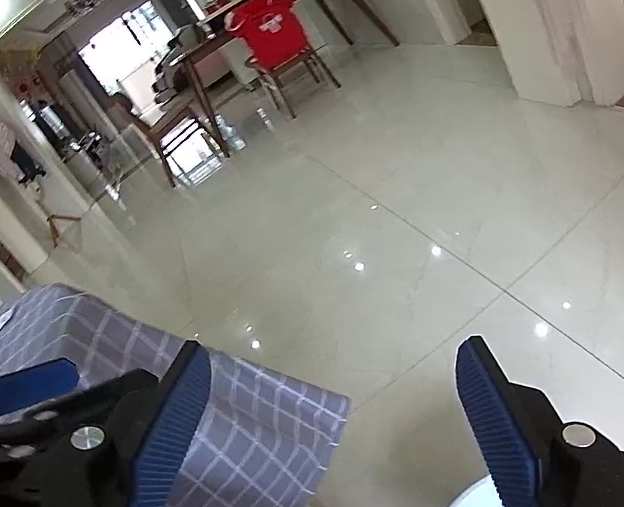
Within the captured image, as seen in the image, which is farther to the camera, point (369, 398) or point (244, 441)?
point (369, 398)

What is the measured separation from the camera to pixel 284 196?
1995 mm

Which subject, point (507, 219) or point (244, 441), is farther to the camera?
point (507, 219)

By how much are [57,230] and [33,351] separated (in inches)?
173.15

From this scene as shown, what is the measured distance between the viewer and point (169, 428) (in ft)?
0.284

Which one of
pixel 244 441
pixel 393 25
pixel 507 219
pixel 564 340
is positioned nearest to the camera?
pixel 244 441

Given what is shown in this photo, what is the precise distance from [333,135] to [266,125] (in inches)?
35.12

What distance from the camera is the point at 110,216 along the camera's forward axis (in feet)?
11.484

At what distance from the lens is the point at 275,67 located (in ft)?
8.746

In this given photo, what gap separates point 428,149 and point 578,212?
28.78 inches

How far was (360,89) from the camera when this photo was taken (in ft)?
8.423

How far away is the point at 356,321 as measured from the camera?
120.0cm

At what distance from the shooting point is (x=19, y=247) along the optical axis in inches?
144.24

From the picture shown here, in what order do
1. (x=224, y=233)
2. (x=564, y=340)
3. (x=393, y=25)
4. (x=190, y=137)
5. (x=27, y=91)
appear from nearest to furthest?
(x=564, y=340), (x=224, y=233), (x=393, y=25), (x=190, y=137), (x=27, y=91)

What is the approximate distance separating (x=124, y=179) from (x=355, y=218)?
11.098ft

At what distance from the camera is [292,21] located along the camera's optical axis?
2514mm

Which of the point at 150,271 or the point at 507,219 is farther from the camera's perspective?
the point at 150,271

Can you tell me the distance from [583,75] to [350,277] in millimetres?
1031

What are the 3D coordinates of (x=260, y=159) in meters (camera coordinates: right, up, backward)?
(-0.294, 0.524, -2.543)

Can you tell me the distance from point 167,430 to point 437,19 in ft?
9.026

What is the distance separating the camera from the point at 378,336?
3.677 ft

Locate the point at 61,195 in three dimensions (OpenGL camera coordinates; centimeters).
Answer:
(-247.0, 53.7, -404.4)

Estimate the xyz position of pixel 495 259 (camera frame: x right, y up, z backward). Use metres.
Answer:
(0.455, -0.019, -1.086)
